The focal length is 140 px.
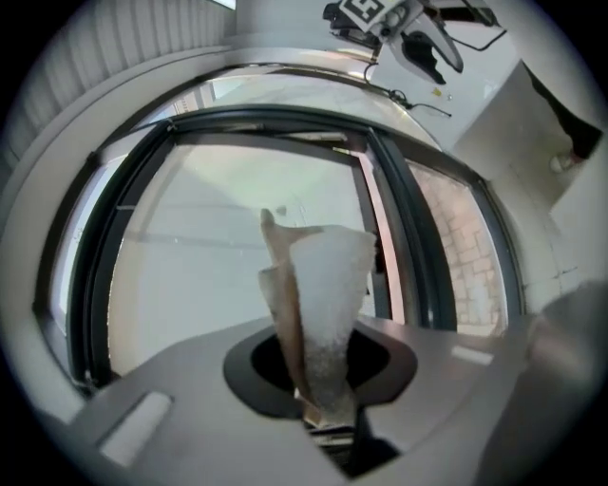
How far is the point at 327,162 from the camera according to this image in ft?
1.590

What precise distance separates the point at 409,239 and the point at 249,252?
0.333 metres

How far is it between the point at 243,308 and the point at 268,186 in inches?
12.42

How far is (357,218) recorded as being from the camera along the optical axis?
1.327 ft

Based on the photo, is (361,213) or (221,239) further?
(361,213)

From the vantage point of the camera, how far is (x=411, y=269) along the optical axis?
0.233 metres

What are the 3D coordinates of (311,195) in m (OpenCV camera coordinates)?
(0.008, -0.129, 0.402)

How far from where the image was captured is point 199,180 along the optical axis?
341 millimetres

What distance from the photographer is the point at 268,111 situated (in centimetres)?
35.5

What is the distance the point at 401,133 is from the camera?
418 mm

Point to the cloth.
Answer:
(321,294)

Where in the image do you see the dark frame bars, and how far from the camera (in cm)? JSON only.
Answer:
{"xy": [386, 185], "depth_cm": 32.0}

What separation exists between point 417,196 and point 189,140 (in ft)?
2.468

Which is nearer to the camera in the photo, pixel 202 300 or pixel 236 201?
pixel 202 300

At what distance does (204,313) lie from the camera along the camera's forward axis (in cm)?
22.7

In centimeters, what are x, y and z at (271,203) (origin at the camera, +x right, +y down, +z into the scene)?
(-9.6, -9.5, 36.1)

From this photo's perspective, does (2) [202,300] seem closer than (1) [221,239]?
Yes

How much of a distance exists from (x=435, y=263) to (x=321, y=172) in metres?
0.412

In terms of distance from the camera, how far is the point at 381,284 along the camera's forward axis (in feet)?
1.003
